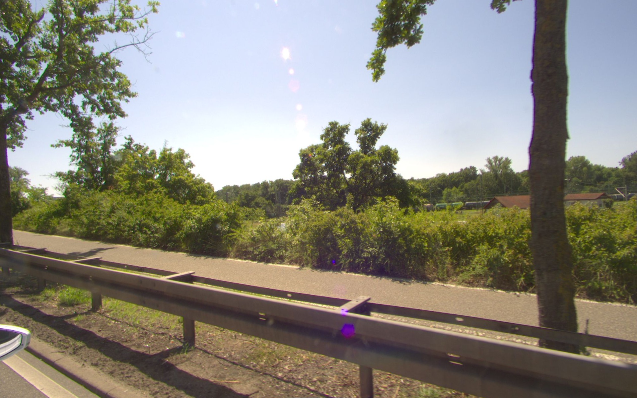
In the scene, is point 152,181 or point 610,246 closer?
point 610,246

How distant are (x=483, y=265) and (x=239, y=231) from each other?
6934 millimetres

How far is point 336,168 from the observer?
13.0 metres

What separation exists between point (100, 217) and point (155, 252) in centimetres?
517

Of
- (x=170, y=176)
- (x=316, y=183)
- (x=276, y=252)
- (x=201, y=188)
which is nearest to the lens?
(x=276, y=252)

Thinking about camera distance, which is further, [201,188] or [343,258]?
[201,188]

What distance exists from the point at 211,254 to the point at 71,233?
31.7 feet

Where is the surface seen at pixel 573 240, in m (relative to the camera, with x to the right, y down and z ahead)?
(1.71, 0.23, 2.18)

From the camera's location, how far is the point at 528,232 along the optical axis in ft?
17.4

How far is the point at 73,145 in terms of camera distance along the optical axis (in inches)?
724

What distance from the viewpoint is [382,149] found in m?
12.4

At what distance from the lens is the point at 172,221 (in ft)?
32.0

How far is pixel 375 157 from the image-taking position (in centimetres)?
1271

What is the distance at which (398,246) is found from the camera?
243 inches

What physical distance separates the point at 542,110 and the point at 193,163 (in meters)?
18.1

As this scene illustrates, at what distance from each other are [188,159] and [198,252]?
10.6 meters

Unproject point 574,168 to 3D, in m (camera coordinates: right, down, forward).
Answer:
(1.73, -0.24, 2.21)

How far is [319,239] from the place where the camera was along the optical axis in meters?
6.75

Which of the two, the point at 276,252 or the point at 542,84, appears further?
the point at 276,252

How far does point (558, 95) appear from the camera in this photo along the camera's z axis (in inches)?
85.3

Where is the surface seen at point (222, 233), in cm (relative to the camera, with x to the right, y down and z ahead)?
(-255, 74, 862)

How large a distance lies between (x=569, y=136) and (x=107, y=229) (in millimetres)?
13459

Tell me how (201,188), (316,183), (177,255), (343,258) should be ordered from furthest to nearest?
(201,188)
(316,183)
(177,255)
(343,258)
